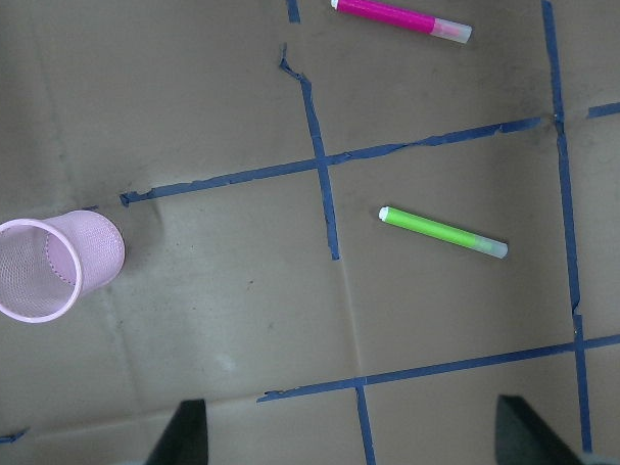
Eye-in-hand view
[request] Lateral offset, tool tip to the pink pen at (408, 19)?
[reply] right: 75 millimeters
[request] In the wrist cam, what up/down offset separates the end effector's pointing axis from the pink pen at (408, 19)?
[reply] up: 235 millimeters
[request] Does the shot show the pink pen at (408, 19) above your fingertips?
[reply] yes
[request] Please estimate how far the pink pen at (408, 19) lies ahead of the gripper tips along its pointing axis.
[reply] about 303 millimeters
